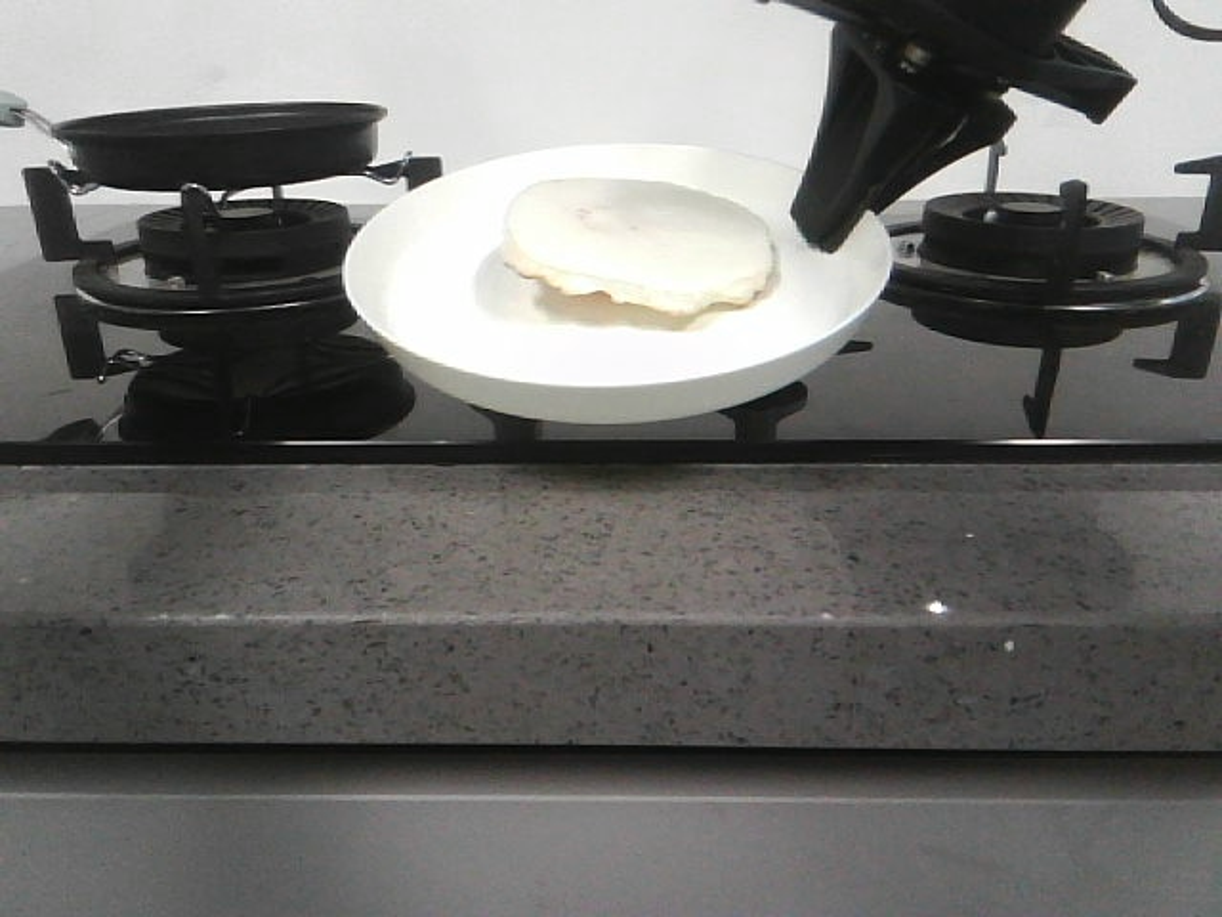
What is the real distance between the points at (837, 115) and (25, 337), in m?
0.788
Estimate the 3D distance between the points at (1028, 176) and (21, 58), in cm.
82.4
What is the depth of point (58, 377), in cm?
85.7
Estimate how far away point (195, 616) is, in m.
0.235
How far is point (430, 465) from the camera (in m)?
0.310
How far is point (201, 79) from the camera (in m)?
0.758
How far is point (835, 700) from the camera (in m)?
0.239
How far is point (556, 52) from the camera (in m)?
0.746
